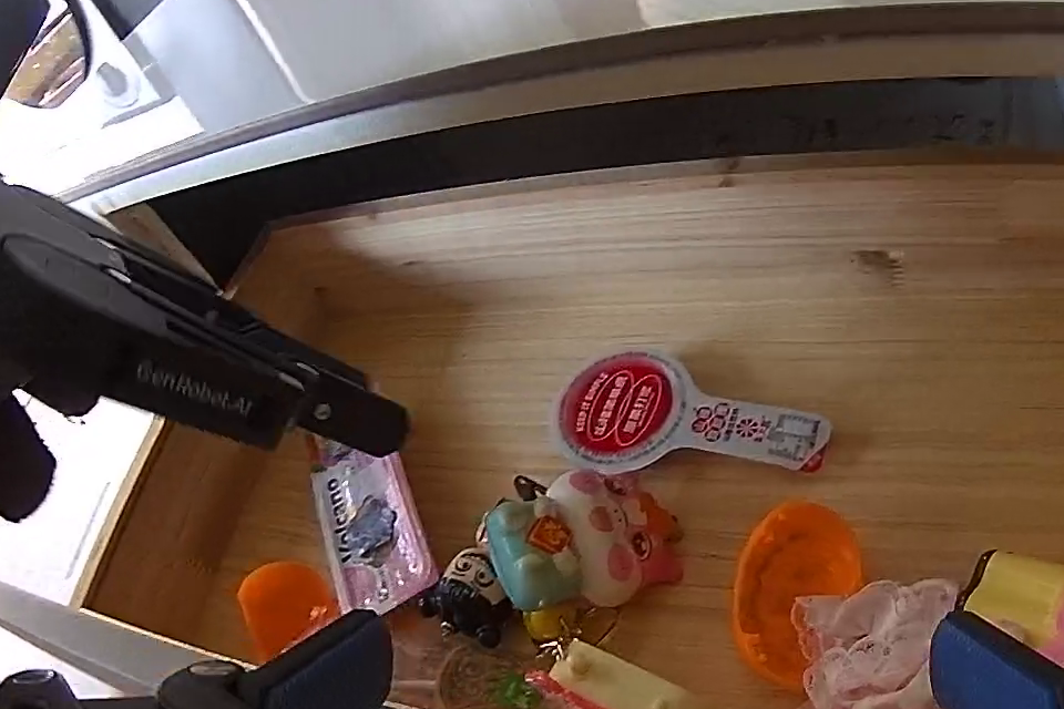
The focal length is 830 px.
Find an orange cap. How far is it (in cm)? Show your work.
Pixel: (797, 572)
Opposite edges: (747, 666), (833, 509)
Apparent span = sqrt((833 - 747)^2 + (666 - 509)^2) = 179 px
True span: about 5.6 cm
Depth = focal length * true span / apparent span = 830 * 5.6 / 179 = 26.0 cm
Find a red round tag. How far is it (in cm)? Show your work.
Pixel: (635, 400)
Opposite edges: (556, 413), (797, 409)
Apparent span = sqrt((797 - 556)^2 + (413 - 409)^2) = 241 px
True span: about 9.4 cm
Depth = focal length * true span / apparent span = 830 * 9.4 / 241 = 32.4 cm
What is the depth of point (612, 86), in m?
0.207
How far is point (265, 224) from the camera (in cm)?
39.8
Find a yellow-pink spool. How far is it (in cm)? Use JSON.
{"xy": [1046, 593], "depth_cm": 20.4}
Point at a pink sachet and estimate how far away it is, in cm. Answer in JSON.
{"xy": [370, 526], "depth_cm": 32.2}
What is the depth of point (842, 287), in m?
0.334
